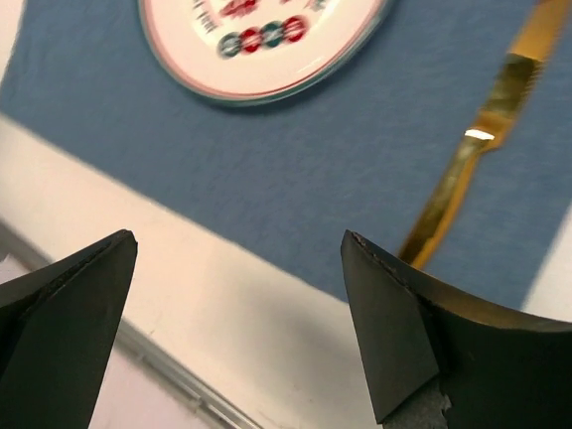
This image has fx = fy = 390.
The gold knife is positioned to the gripper's right.
The approach-axis offset between the TCP and the gold knife is 9.1cm.
